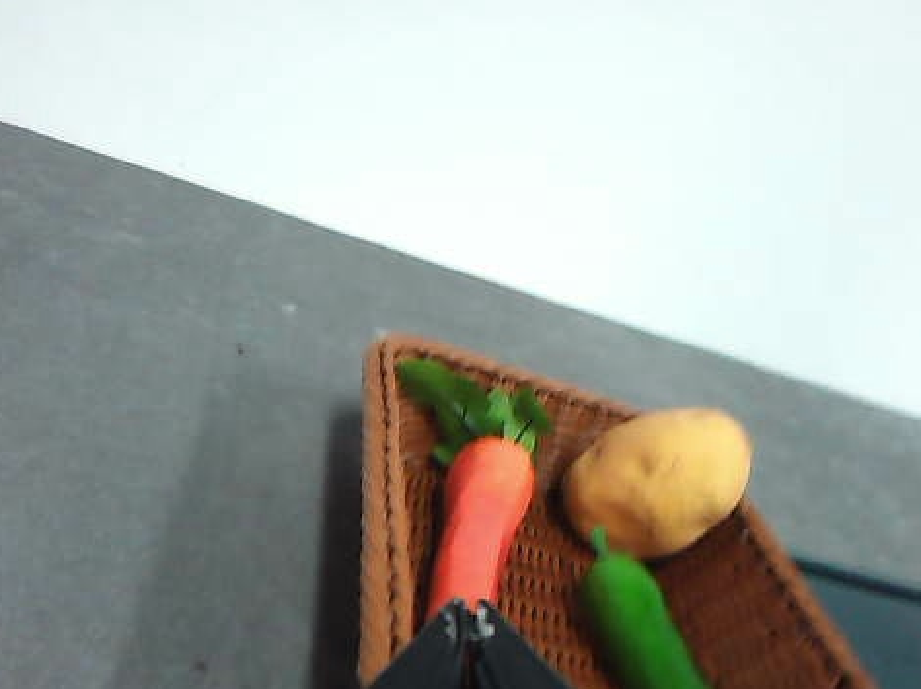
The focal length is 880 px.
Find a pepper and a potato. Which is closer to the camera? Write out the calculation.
Pepper: at (668, 666), depth ≈ 33.1 cm
Potato: at (659, 481), depth ≈ 39.3 cm
Comparison: 33.1 < 39.3
Closer: pepper
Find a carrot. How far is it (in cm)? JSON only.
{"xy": [483, 520], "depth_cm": 35.2}
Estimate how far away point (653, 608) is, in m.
0.347
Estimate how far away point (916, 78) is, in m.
0.776
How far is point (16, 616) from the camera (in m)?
0.284
